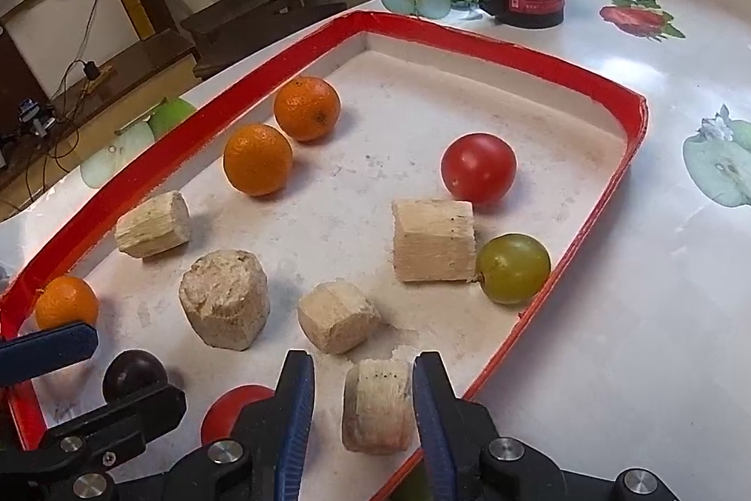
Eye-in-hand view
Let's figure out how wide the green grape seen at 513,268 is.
3 cm
